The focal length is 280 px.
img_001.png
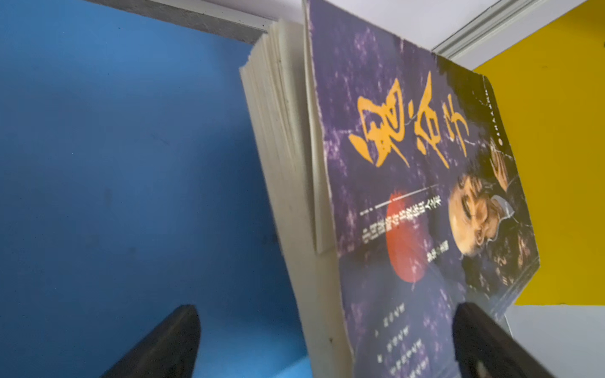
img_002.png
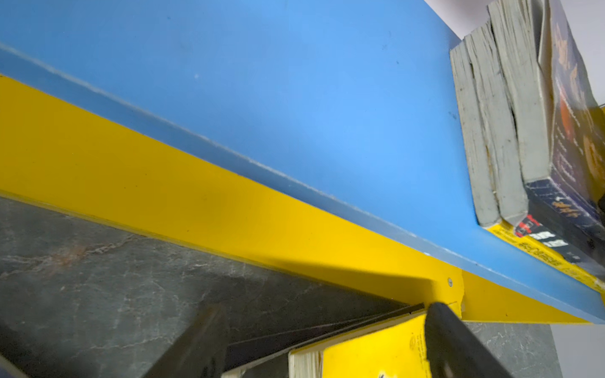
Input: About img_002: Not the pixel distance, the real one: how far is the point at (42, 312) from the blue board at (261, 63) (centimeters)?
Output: Approx. 17.0 cm
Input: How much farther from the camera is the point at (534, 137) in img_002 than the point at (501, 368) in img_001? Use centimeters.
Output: 7.9 cm
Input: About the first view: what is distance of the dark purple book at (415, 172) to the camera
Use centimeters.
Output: Approx. 12.5 cm
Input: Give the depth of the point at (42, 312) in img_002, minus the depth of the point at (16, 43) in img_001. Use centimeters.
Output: 5.8 cm
